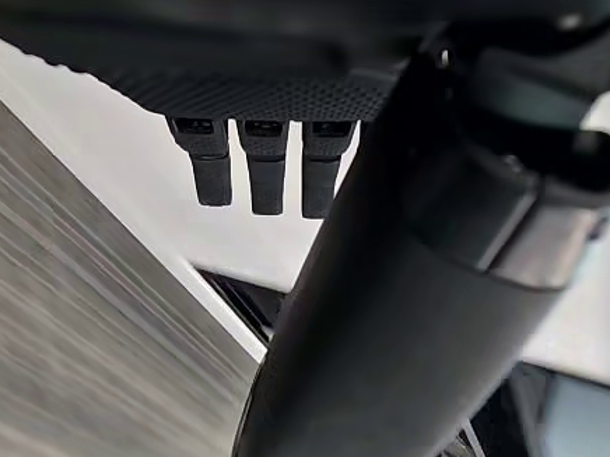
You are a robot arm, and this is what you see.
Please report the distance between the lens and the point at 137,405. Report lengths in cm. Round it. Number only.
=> 80
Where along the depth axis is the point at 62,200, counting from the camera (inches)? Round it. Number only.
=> 26
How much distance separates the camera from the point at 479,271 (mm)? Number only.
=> 49
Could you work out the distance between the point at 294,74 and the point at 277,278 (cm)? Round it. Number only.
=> 49
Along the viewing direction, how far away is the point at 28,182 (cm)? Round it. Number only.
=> 62
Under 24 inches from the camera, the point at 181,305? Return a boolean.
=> False
